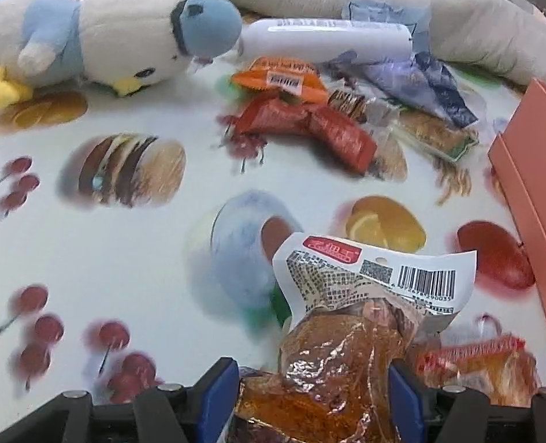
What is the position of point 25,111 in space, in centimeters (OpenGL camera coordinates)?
(-24.8, 11.5, -37.3)

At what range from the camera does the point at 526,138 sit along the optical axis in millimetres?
411

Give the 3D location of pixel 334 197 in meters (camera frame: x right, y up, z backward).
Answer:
(0.051, 0.020, -0.364)

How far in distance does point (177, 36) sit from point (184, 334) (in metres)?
0.27

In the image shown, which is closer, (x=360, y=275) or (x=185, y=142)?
(x=360, y=275)

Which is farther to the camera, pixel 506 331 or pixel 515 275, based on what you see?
pixel 515 275

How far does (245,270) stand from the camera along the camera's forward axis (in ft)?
0.94

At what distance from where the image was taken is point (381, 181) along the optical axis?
394 millimetres

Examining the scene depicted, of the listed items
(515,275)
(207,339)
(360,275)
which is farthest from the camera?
(515,275)

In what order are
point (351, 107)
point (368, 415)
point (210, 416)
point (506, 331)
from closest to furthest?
point (210, 416)
point (368, 415)
point (506, 331)
point (351, 107)

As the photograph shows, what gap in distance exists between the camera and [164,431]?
0.08 meters

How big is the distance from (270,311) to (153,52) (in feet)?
0.87

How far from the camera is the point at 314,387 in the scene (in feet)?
0.41

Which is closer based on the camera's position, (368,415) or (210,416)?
(210,416)

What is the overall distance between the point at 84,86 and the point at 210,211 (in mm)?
231

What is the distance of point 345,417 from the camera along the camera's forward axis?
0.12m

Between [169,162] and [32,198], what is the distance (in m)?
0.12

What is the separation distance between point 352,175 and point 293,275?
0.796ft

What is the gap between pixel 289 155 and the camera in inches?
15.46

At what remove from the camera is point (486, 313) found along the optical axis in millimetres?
302

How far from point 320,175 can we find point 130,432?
0.32 metres

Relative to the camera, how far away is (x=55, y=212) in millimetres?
291

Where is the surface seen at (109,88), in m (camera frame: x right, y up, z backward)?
(-0.175, 0.144, -0.424)
